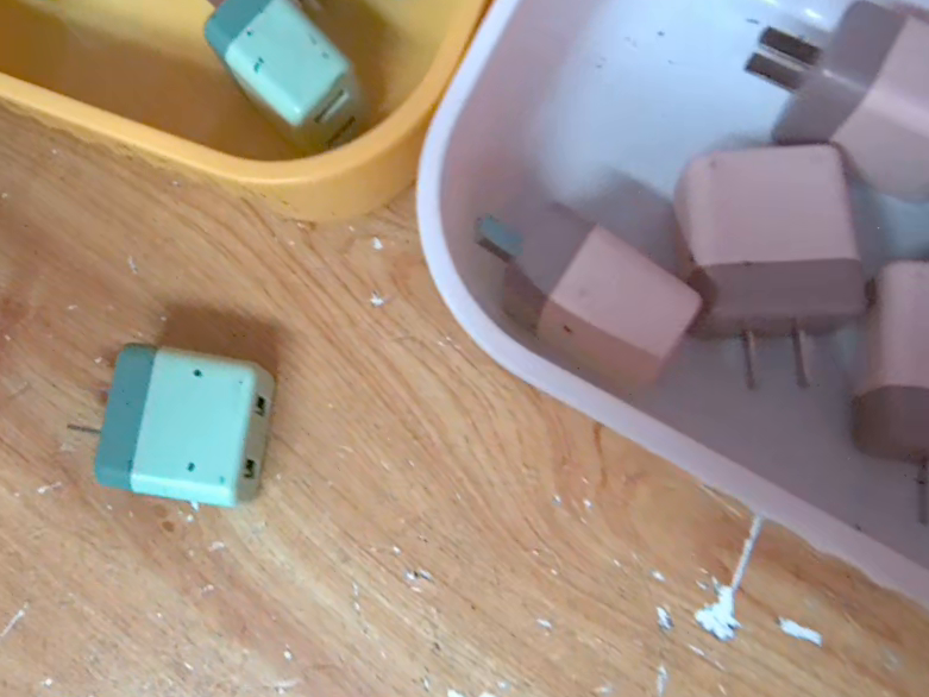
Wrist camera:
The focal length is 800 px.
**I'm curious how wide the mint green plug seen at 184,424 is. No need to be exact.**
5 cm.

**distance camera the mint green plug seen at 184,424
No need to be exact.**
24 cm.

